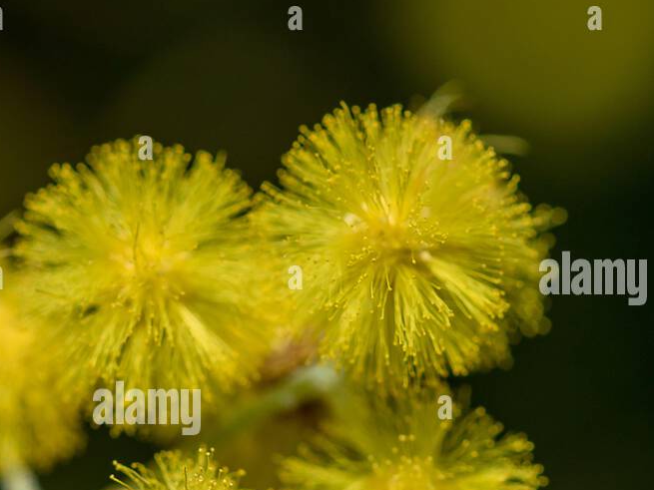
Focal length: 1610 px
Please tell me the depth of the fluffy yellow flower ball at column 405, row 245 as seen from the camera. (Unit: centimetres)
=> 6
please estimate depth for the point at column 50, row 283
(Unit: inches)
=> 3
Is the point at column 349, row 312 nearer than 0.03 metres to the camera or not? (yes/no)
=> no
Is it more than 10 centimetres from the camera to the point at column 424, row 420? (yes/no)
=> no
